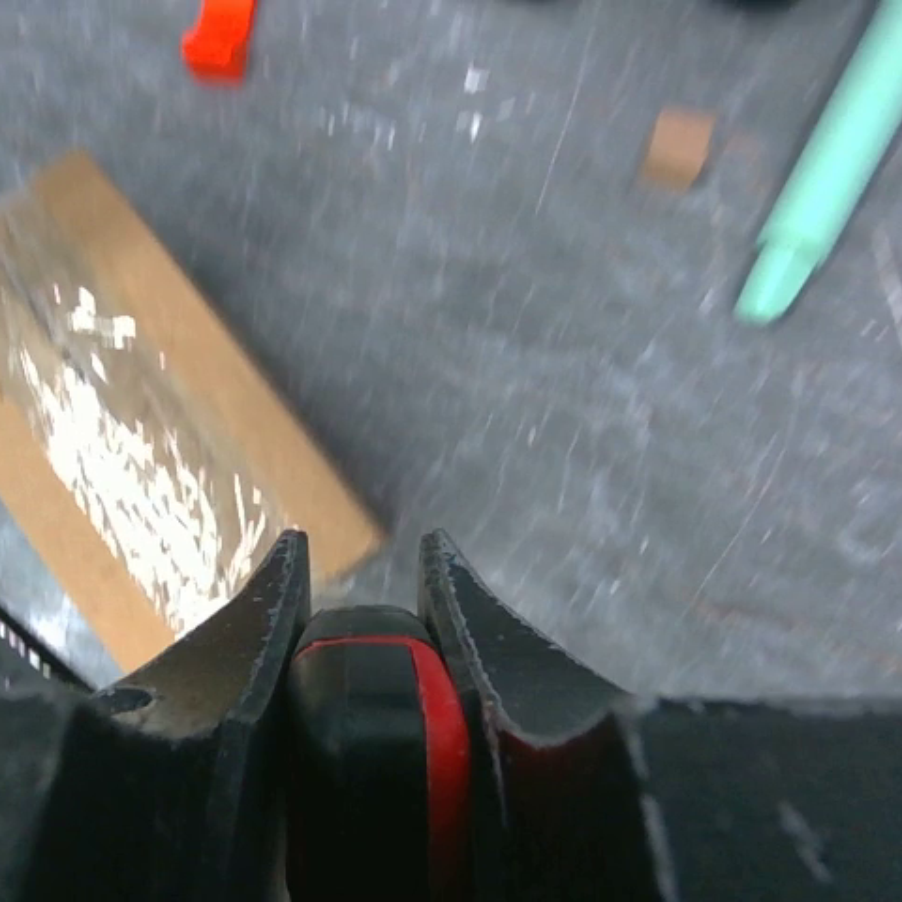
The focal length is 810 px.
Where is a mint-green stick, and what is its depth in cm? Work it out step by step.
Position in the image: (865, 108)
Opposite edges: (810, 135), (874, 171)
Apparent span = √((874 - 810)² + (171 - 135)²) = 73 px
True span ≈ 3.3 cm
Distance from the camera = focal length × true span / apparent span = 810 × 3.3 / 73 = 36.6 cm
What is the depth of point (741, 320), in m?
0.390
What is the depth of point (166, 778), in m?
0.047
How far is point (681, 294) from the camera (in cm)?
39.3
